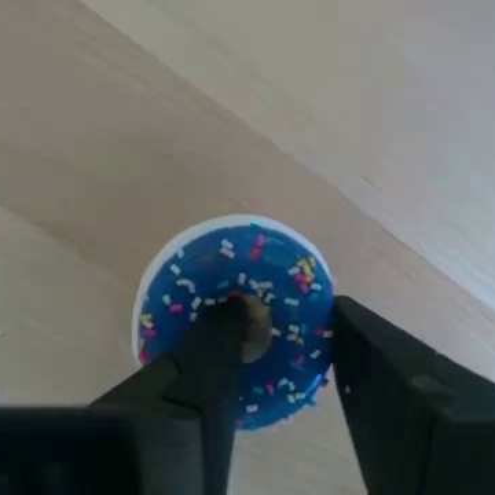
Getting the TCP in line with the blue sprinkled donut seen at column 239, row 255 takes 12 mm to the left and 22 mm up.
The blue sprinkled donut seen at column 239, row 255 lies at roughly 91 mm from the camera.
